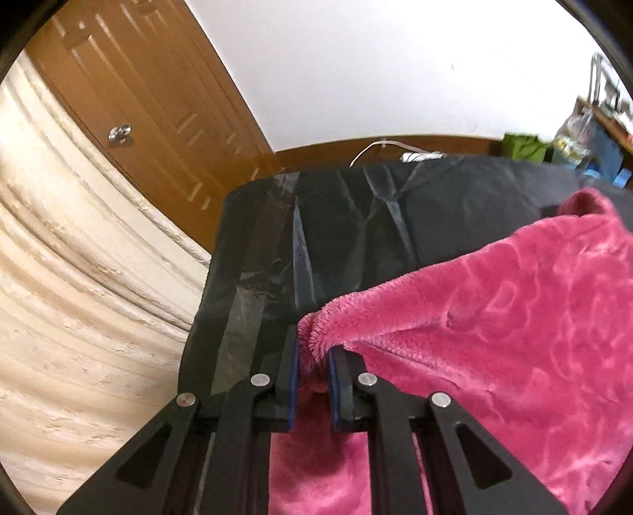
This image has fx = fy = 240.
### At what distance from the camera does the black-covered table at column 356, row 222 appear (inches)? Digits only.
12.2

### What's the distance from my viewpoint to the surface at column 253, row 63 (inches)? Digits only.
40.7

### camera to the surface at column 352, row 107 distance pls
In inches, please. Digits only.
48.6

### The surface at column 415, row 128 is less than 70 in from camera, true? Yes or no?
Yes

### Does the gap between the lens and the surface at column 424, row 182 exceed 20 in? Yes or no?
No

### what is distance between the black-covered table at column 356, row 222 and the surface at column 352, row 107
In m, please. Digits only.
1.310

